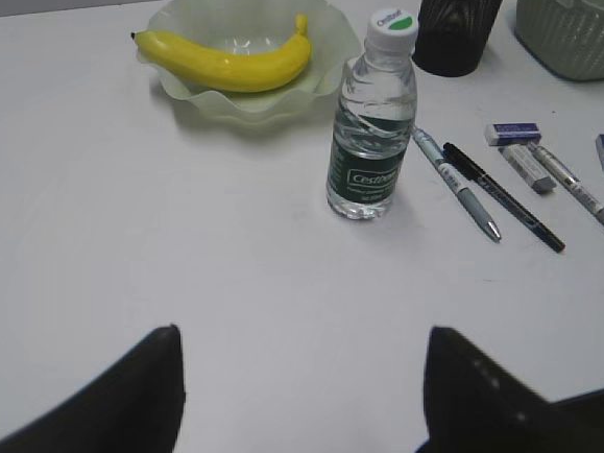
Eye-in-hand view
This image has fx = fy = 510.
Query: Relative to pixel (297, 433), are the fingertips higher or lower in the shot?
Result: Higher.
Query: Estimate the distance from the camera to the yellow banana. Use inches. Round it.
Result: 20 in.
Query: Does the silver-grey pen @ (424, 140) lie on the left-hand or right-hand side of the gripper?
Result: Right.
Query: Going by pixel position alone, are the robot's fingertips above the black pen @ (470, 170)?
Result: No.
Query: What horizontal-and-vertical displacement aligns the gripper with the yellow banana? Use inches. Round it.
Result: Left 3 in / up 1 in.
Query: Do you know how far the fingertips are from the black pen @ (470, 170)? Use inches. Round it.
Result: 15 in.
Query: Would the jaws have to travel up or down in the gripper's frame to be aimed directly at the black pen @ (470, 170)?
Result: Down.
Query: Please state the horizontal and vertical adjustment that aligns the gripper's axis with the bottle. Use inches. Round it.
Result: Right 2 in / up 1 in.
